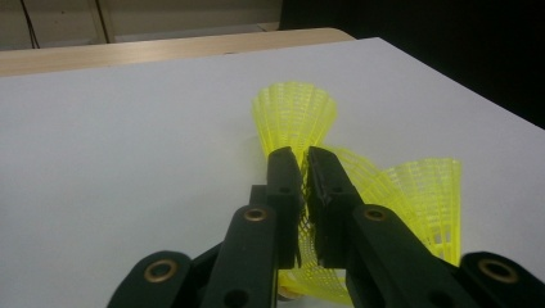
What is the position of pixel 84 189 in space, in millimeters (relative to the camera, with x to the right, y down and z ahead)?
(-120, 22, 176)

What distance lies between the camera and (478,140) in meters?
0.283

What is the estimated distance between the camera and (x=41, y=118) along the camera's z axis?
21.5 cm

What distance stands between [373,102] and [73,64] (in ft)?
1.117

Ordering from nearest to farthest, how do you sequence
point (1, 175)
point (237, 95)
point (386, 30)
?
point (1, 175), point (237, 95), point (386, 30)

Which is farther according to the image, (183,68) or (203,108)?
(183,68)

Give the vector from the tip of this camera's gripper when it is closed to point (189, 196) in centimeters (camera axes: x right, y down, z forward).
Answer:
(-6.4, 2.1, 7.0)

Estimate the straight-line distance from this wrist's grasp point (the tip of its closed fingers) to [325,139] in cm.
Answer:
14.2

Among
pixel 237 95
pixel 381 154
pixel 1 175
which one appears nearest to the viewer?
pixel 1 175

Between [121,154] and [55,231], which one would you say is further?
[121,154]

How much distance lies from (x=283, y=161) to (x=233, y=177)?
10.6cm

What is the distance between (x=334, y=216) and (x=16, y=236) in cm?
17.4

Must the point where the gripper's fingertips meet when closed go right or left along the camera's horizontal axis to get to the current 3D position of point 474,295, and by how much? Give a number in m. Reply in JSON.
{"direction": "right", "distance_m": 0.028}

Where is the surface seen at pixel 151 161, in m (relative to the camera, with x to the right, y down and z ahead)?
(-0.088, 0.005, 0.201)

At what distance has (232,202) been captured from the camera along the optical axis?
185 mm

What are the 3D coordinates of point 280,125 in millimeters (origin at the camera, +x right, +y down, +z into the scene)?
(5, -20, 190)

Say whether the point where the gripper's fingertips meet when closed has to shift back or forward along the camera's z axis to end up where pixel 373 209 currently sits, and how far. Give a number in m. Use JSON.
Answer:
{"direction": "back", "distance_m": 0.040}

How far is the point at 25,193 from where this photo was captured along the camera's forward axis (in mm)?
169

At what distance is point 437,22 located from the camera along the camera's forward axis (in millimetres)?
643

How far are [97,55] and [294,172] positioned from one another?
0.351m

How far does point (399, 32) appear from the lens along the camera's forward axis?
742 mm

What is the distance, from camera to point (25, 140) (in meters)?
0.198

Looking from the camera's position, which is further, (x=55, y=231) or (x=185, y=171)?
(x=185, y=171)

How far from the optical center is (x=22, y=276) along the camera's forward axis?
0.136m

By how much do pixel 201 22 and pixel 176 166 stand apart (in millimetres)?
1398

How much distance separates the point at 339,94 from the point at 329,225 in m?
0.255

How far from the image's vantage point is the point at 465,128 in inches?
11.61
